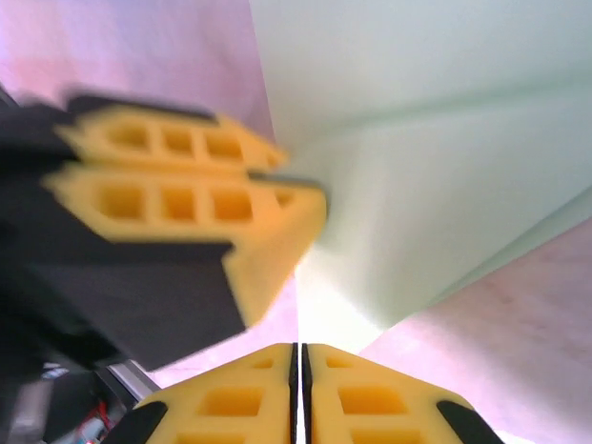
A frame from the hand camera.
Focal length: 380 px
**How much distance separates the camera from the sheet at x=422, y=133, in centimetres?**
9 cm

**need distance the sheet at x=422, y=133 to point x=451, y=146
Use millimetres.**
7 mm

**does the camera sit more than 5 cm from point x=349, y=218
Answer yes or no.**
yes

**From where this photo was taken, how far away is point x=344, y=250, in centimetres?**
11 cm

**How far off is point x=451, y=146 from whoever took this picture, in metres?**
0.08 m

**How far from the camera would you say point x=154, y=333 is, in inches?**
4 in

